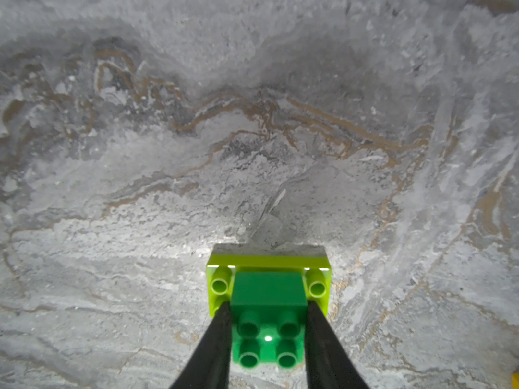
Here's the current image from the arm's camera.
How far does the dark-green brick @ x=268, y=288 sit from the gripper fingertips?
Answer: 0.013 m
